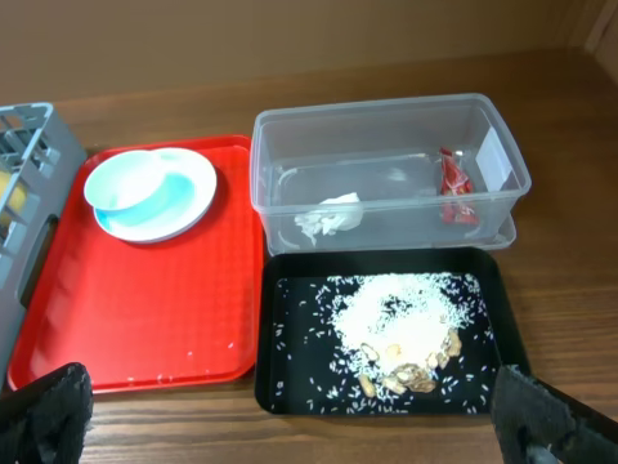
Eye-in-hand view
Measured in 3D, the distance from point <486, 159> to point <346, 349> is 0.313 m.
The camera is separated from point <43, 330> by 0.497 m.
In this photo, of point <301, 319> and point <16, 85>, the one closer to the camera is point <301, 319>.
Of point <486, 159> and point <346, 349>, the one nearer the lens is point <346, 349>.
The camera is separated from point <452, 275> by 0.504 m.
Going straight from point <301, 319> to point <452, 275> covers 0.186 m.
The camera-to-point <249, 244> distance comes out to 0.556 m.
